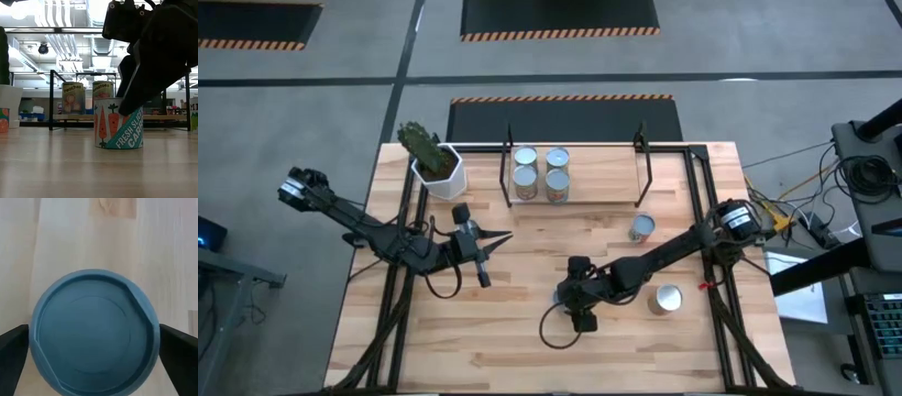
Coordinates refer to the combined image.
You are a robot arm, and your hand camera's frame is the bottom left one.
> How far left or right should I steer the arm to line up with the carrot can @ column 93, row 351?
Left 3 millimetres.
